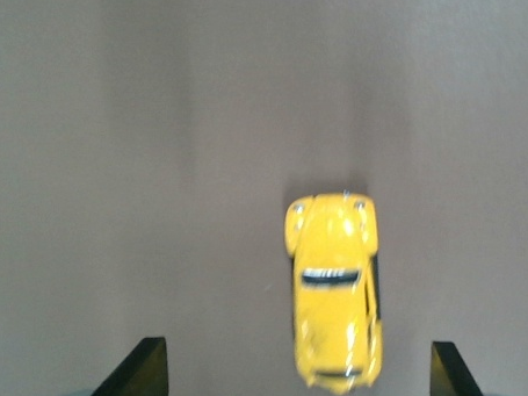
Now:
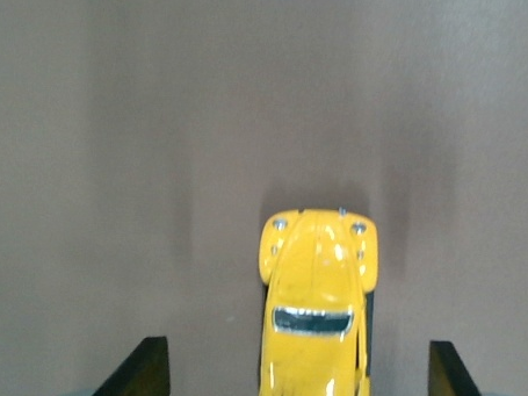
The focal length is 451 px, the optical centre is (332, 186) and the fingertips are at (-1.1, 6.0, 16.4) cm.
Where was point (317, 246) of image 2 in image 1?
[329, 222]
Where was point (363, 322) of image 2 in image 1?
[370, 276]
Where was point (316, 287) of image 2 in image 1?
[330, 253]
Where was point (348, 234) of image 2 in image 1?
[352, 210]
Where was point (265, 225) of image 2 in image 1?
[287, 210]
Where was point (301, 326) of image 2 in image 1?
[322, 283]
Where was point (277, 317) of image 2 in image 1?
[304, 278]
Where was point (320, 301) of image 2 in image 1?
[335, 263]
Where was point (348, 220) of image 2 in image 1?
[351, 199]
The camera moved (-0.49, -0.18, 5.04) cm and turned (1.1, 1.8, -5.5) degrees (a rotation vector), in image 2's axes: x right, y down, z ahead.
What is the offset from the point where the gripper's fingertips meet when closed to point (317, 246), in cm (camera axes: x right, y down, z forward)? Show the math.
Match in image 1: (329, 222)
Lens distortion: small, but the parallax is too slight for a reliable depth
Depth by eye ≈ 17.0 cm
Right of the camera = (x - centre x) × depth / focal length = (317 - 332) × 17.0 / 451 = -0.6 cm
Down from the camera = (y - centre y) × depth / focal length = (246 - 186) × 17.0 / 451 = 2.3 cm
From the fingertips = (right, down, depth) - fingertips = (-0.6, 2.3, 17.0) - (-1.1, 6.0, 16.4) = (0.5, -3.7, 0.6) cm
Would the fingertips close on that exact spot? no
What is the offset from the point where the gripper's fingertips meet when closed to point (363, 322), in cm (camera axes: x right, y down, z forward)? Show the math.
Match in image 1: (370, 276)
Lens distortion: small
Without the rotation = (370, 276) rotated by (-1.1, -1.8, 5.5) degrees = (347, 287)
Disparity in y = 287 - 322 = -35 px
Pixels from centre = 287 - 186 = 101 px
Depth = (focal length × move down - pixels from centre × move ahead) / disparity = (451 × (-0.18) - 101 × 5.04) / (-35) = (-81.18 - 509.04) / (-35) = -590.22 / (-35) = 16.9 cm
Right of the camera = (x - centre x) × depth / focal length = (363 - 332) × 16.9 / 451 = 1.2 cm
Down from the camera = (y - centre y) × depth / focal length = (322 - 186) × 16.9 / 451 = 5.1 cm
From the fingertips = (right, down, depth) - fingertips = (1.2, 5.1, 16.9) - (-1.1, 6.0, 16.4) = (2.3, -0.9, 0.5) cm
Would the fingertips close on that exact spot? maybe
